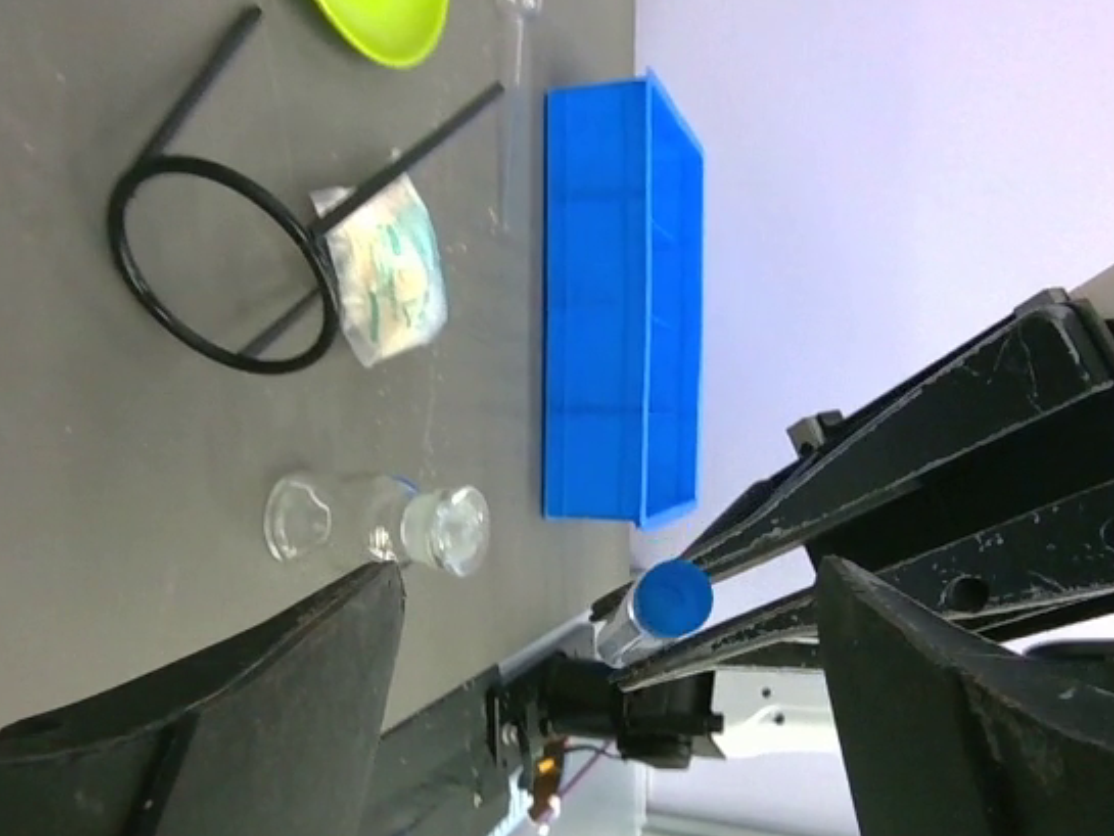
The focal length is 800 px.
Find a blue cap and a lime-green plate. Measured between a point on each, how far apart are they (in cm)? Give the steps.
Blue cap: pixel (673, 595), depth ~ 14.3 cm
Lime-green plate: pixel (391, 23), depth ~ 40.8 cm
Gap across the image ~ 28.1 cm
Depth gap = 40.8 - 14.3 = 26.5 cm
Total distance = sqrt(gap across the image**2 + depth gap**2) = sqrt(28.1**2 + 26.5**2) = 38.6 cm
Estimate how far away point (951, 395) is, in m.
0.176
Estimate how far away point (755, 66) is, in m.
0.854
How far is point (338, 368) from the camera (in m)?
0.391
